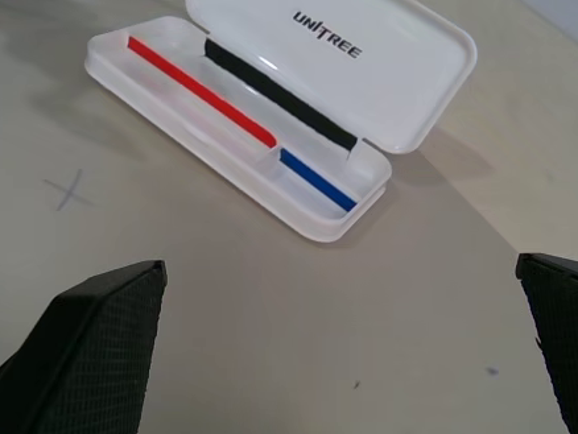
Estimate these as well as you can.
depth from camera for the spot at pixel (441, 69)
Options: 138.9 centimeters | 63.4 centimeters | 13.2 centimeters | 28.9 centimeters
28.9 centimeters

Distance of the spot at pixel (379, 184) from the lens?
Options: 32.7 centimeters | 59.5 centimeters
32.7 centimeters

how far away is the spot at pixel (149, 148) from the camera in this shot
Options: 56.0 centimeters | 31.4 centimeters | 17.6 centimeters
31.4 centimeters

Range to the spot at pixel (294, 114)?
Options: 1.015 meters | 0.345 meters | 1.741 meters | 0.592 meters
0.345 meters

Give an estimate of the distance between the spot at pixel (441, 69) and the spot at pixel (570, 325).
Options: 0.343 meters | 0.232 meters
0.232 meters

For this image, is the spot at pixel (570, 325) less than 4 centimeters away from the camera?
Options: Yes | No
No

